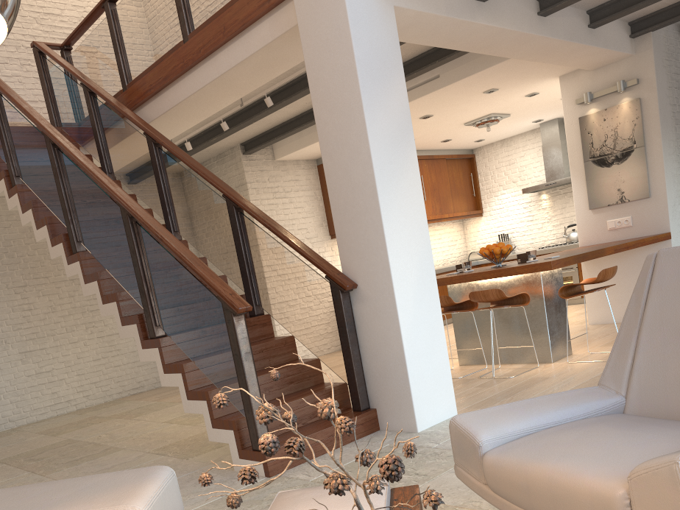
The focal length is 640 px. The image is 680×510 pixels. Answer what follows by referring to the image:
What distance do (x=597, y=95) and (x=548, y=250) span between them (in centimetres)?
333

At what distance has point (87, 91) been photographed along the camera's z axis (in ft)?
21.8

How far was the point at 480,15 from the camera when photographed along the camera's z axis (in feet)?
17.2

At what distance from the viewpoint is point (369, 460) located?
4.14 feet

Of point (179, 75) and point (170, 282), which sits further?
point (179, 75)

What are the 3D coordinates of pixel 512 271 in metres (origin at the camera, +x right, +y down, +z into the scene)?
(1.44, 0.15, 5.48)

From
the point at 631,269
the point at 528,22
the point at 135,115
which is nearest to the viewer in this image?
the point at 528,22

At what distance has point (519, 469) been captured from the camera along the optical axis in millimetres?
2020

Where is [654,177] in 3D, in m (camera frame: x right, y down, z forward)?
(3.28, -0.77, 7.05)

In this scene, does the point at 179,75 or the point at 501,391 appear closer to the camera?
the point at 501,391

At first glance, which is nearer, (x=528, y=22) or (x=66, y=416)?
(x=528, y=22)

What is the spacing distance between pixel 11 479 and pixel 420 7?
4.67m

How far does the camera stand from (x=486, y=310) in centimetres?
617

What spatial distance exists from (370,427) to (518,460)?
2375 mm

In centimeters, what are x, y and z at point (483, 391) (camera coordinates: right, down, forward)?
(115, 108, 505)

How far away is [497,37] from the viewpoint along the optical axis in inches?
222

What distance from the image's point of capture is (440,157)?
1110cm

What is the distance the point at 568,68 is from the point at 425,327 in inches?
172

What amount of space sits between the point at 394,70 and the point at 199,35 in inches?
77.3

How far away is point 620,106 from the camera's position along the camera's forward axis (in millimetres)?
7241

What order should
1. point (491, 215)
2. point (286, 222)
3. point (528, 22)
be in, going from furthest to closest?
point (491, 215), point (286, 222), point (528, 22)

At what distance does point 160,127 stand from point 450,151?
5.91 m

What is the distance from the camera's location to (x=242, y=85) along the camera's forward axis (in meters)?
5.94
